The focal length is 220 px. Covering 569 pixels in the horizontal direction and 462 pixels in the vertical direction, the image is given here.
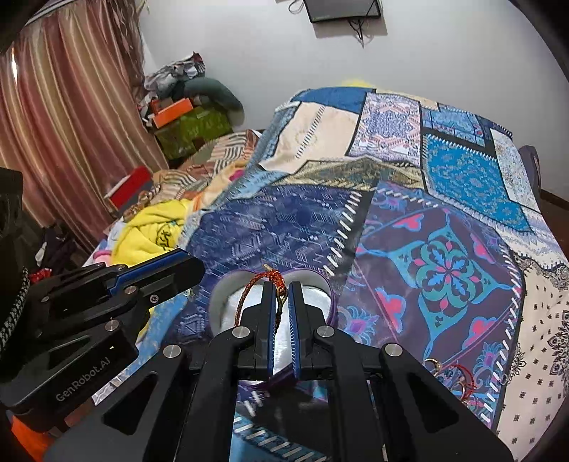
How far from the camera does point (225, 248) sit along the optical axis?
24.2cm

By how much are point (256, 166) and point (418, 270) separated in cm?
34.9

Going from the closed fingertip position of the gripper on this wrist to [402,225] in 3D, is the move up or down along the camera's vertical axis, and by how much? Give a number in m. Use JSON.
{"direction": "up", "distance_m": 0.046}

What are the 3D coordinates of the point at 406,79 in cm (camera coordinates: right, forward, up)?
(72.1, 83.6, 87.4)

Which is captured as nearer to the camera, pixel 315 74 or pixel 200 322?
pixel 200 322

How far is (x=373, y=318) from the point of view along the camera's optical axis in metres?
0.16

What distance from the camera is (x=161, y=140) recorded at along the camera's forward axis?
1.42 m

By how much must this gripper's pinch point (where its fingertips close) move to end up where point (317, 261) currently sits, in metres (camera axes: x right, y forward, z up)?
(0.037, 0.078, 0.011)

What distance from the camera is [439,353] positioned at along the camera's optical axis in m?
0.12

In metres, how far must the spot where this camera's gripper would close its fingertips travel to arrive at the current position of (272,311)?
0.04

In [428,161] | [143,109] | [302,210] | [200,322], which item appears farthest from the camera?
[143,109]

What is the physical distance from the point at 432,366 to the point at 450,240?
120 mm

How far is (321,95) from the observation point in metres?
0.55

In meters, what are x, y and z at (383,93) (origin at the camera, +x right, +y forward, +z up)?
(0.325, 0.510, 0.432)

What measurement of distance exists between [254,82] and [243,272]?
1554mm

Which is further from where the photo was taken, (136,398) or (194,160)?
(194,160)

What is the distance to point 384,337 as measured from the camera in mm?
147

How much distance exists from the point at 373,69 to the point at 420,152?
36.76 inches

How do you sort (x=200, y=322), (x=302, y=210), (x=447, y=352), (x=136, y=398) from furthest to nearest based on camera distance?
1. (x=302, y=210)
2. (x=200, y=322)
3. (x=447, y=352)
4. (x=136, y=398)

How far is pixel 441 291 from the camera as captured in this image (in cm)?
14.1

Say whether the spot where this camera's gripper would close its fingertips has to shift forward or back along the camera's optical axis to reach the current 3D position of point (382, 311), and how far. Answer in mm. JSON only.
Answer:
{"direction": "forward", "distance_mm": 29}

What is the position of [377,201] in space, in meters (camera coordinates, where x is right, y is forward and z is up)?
(0.107, 0.217, 0.036)

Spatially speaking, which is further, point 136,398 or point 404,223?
point 404,223

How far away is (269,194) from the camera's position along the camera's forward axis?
0.28 meters

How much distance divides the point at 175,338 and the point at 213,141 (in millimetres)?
1053

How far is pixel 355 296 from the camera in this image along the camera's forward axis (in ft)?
0.57

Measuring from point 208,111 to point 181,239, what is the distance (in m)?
1.42
